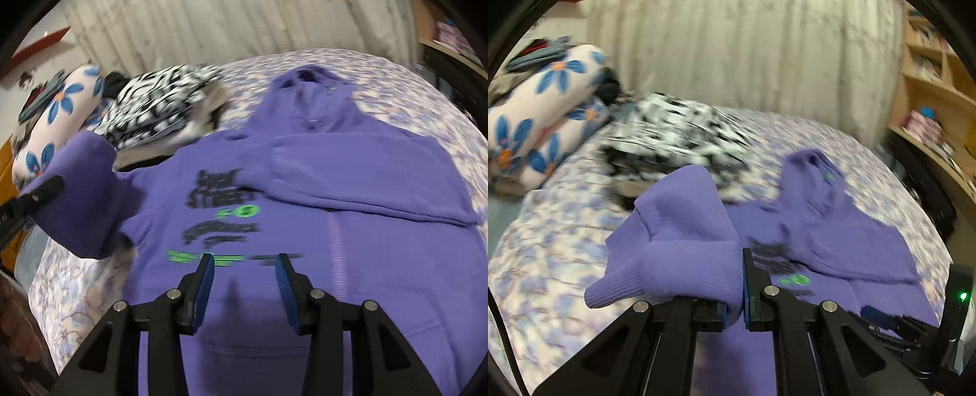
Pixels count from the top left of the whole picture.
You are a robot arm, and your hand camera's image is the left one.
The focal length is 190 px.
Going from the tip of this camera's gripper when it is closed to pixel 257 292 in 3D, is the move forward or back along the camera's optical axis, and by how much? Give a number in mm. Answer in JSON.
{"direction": "forward", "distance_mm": 29}

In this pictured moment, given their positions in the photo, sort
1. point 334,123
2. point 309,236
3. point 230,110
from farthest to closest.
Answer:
1. point 230,110
2. point 334,123
3. point 309,236

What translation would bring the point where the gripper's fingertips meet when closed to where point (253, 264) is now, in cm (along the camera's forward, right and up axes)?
(4.8, 0.7, -1.7)

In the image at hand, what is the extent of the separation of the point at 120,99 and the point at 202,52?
0.99 meters

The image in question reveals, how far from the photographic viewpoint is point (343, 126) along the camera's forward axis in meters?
0.27

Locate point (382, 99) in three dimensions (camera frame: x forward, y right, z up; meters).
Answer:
(0.317, 0.355, 0.283)

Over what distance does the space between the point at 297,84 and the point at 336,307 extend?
44.5cm

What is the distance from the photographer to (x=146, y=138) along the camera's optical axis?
1.008 ft

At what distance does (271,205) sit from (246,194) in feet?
0.13

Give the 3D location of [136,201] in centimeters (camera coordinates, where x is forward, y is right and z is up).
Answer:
(27.6, -18.2, 1.4)

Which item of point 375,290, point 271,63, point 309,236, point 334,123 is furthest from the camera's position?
point 271,63

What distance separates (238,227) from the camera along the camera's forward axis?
0.693 ft

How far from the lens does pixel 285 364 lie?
10.9 cm

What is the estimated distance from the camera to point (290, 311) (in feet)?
0.25

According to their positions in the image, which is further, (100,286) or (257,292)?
(100,286)

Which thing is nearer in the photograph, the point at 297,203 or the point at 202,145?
the point at 297,203

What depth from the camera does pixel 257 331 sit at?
0.14 metres

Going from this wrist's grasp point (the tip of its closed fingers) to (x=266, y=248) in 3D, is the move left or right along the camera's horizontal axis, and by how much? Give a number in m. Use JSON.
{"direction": "right", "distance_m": 0.021}

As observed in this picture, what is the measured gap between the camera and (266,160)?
0.25 m

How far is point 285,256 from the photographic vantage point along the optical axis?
0.375 ft

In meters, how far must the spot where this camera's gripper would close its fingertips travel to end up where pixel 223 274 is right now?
0.06

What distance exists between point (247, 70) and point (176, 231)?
0.74m

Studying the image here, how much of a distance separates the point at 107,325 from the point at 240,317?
4.72 inches

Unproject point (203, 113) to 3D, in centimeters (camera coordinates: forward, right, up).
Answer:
(34.3, -8.4, 19.8)

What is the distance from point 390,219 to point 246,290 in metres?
0.17

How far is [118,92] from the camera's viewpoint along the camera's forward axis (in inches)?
29.22

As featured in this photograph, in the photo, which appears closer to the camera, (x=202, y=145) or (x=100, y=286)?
(x=100, y=286)
